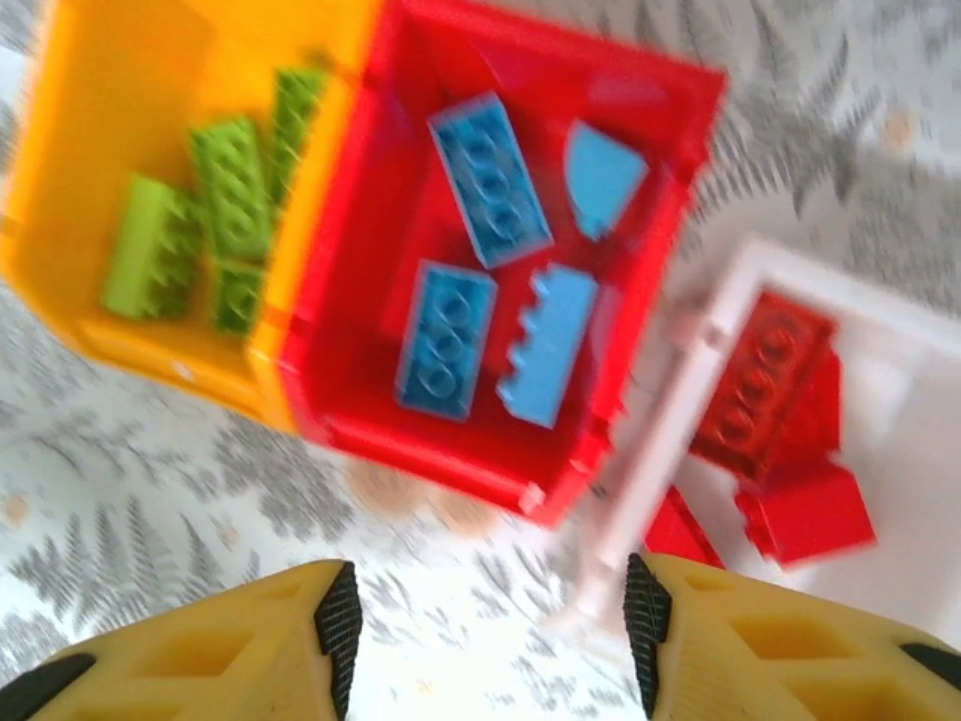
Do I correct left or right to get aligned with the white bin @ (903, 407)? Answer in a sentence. The lateral correction needed for the white bin @ (903, 407) is to the right.
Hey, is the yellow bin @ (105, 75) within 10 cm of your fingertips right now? Nope
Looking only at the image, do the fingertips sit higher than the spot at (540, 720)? Yep.
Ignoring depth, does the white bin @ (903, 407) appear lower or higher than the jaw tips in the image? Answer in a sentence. The white bin @ (903, 407) is higher in the image.
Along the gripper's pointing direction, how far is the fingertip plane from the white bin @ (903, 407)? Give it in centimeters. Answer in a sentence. The forward offset of the white bin @ (903, 407) from the gripper's fingertips along the gripper's pointing direction is 15.3 cm.
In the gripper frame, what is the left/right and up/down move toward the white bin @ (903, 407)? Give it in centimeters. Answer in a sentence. Aligning the claw with the white bin @ (903, 407) in gripper coordinates takes 18.5 cm to the right and 5.6 cm down.
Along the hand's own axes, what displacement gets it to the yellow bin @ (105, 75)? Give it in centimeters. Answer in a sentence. In the end effector's own frame, reaching the yellow bin @ (105, 75) takes a move of 15.1 cm to the left, 7.7 cm up and 19.0 cm forward.
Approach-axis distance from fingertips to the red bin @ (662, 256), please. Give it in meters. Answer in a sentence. The forward distance from the fingertips along the tool axis to the red bin @ (662, 256) is 0.118 m.
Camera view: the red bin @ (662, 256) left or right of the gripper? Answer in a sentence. Aligning the TCP with the red bin @ (662, 256) requires a shift to the right.
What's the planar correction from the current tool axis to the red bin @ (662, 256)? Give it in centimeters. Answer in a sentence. To center the red bin @ (662, 256) on the tool axis, the gripper moves 5.8 cm to the right and 2.2 cm up.
